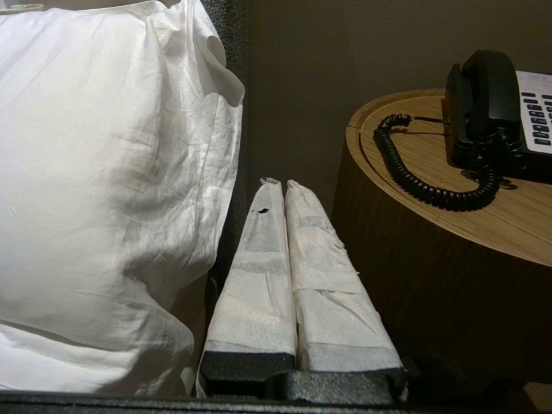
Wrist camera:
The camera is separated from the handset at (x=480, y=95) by 43.7 cm.
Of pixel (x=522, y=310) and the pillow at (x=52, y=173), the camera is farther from pixel (x=522, y=310).
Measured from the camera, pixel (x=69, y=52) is 34.4 cm away.
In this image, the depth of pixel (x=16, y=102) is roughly 29.6 cm.
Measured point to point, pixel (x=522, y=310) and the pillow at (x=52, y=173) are 40.2 cm apart.
